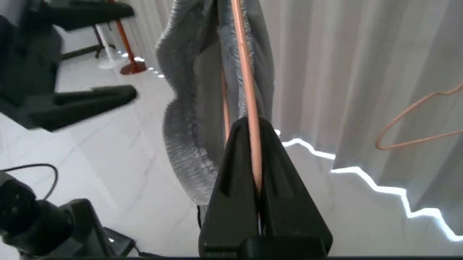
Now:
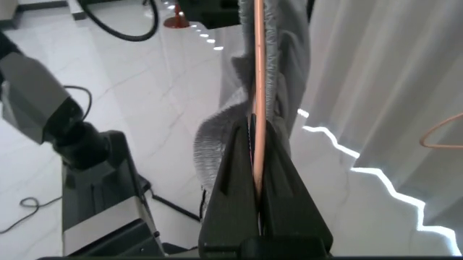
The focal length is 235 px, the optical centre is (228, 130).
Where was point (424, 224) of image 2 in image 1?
[411, 210]
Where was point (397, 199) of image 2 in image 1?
[380, 192]
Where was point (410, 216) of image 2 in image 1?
[396, 205]
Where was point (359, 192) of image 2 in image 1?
[345, 194]
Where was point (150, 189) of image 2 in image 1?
[134, 247]
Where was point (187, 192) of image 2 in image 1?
[176, 240]
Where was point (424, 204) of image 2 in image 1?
[405, 192]
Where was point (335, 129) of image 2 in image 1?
[308, 138]
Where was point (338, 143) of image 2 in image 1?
[315, 149]
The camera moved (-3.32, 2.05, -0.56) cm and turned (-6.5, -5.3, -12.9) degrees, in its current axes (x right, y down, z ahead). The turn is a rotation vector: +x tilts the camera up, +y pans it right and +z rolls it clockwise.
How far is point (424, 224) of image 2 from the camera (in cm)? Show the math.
Match in image 1: (411, 210)
Lens distortion: small
With the camera's turn undone = (411, 210) rotated by (6.5, 5.3, 12.9) degrees = (418, 228)
Disparity in x = 418 - 424 = -6 px, too small to triangulate
Estimated depth ≈ 111.8 cm
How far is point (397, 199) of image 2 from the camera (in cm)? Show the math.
Match in image 1: (380, 192)
Lens distortion: small
With the camera's turn undone = (380, 192) rotated by (6.5, 5.3, 12.9) degrees = (391, 203)
Disparity in x = 391 - 397 = -6 px, too small to triangulate
Estimated depth ≈ 122.1 cm
